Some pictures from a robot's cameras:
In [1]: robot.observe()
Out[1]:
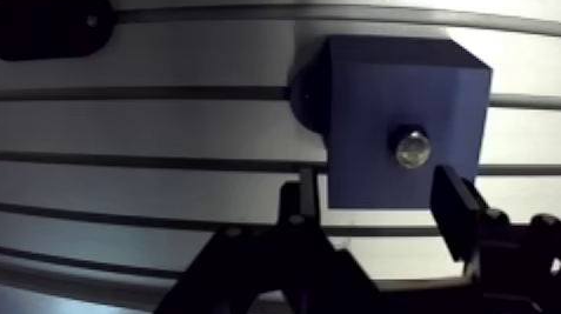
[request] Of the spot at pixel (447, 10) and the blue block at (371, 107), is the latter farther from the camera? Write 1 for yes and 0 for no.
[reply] 0
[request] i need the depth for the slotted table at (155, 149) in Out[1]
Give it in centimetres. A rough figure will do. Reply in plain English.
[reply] Around 30 cm.
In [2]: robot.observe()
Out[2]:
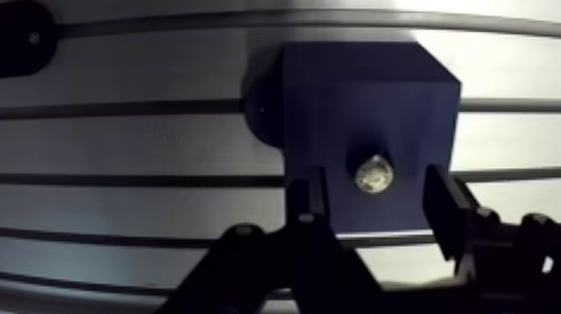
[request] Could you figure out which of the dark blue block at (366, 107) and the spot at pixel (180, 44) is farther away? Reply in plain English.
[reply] That would be the spot at pixel (180, 44).
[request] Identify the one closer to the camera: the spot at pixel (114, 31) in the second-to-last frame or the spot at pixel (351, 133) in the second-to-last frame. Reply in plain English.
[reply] The nearer one is the spot at pixel (351, 133) in the second-to-last frame.
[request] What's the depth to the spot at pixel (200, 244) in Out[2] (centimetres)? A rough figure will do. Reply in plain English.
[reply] Close to 31 cm.
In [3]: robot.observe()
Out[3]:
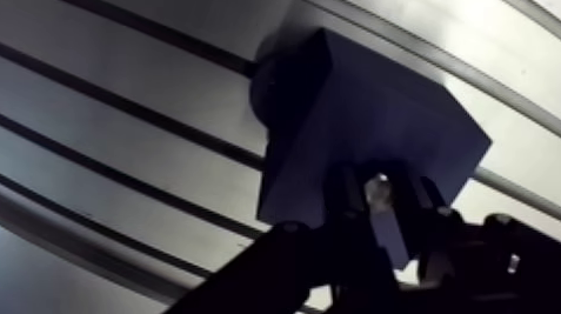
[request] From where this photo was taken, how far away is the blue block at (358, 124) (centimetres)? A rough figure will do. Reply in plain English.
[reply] Close to 17 cm.
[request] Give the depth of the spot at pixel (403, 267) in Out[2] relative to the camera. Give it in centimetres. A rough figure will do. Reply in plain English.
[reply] I'd say 31 cm.
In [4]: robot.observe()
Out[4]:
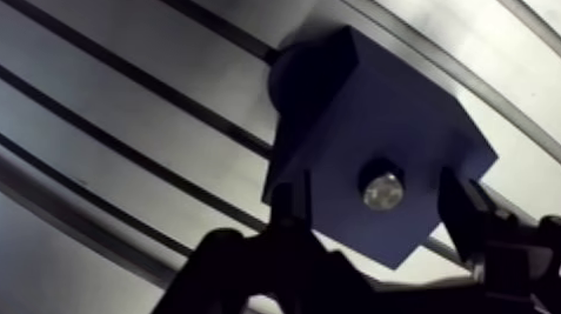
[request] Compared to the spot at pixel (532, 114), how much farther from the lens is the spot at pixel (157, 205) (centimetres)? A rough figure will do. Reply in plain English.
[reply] 5 cm more distance.
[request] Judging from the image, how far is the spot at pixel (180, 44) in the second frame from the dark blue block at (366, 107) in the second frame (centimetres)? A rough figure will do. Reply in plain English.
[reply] It's about 12 cm.
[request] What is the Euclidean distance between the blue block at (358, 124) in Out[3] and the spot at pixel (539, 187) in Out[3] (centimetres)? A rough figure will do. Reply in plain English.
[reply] Roughly 16 cm in a straight line.
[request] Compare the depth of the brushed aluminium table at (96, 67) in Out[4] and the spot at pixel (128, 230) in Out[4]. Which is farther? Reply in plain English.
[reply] The more distant is the spot at pixel (128, 230) in Out[4].
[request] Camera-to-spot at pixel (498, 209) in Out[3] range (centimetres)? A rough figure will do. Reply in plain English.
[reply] 27 cm or so.
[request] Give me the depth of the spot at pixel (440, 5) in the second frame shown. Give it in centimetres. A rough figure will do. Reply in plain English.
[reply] The camera is 22 cm from the spot at pixel (440, 5) in the second frame shown.
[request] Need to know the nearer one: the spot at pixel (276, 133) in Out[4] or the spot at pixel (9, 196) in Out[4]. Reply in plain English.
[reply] The nearer one is the spot at pixel (276, 133) in Out[4].
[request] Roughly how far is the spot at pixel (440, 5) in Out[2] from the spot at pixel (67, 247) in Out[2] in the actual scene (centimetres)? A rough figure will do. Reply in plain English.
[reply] That's roughly 30 cm.
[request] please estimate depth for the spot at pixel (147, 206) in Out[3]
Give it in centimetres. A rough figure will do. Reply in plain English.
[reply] Close to 28 cm.
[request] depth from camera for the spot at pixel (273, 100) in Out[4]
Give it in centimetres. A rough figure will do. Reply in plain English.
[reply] I'd say 23 cm.
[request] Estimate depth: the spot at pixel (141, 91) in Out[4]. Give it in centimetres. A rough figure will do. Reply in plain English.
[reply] 25 cm from the camera.
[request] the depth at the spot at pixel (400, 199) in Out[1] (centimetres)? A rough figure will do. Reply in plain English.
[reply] About 22 cm.
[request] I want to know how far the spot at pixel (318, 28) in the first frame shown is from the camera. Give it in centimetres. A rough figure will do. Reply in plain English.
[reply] It's 25 cm away.
